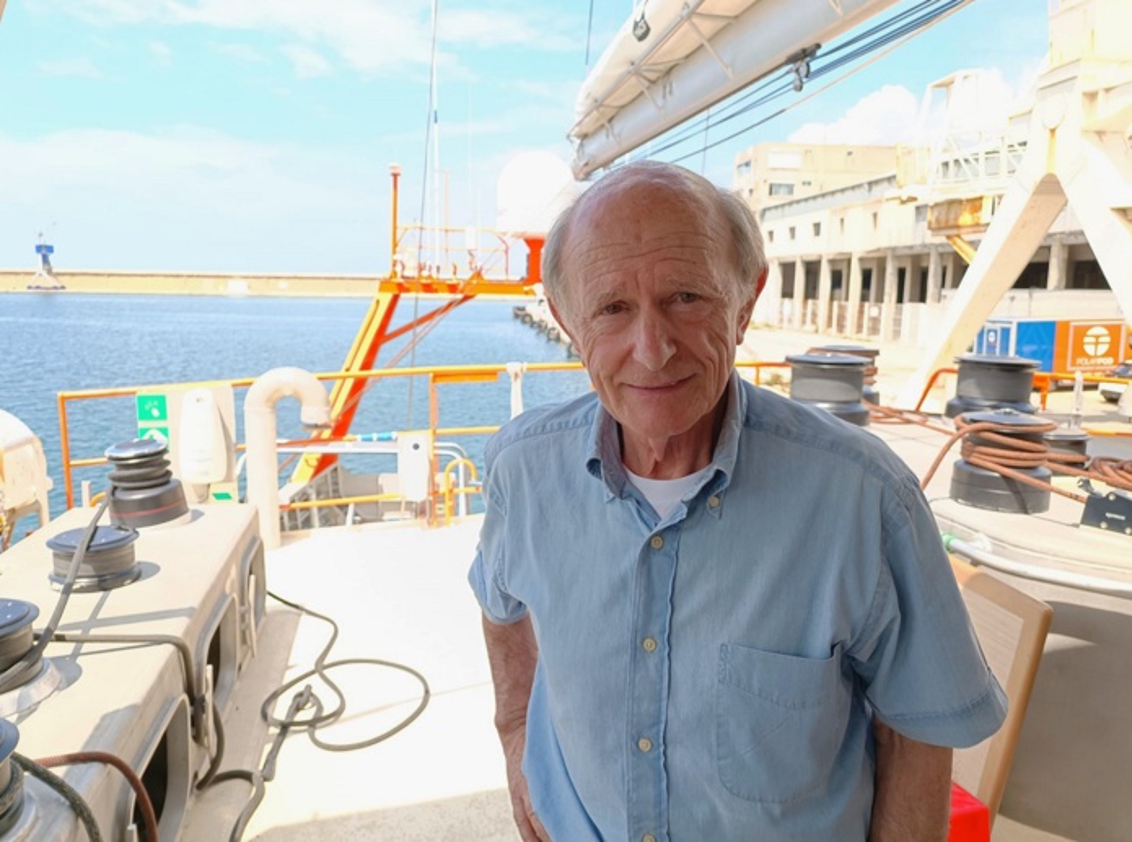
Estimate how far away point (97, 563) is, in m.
2.43
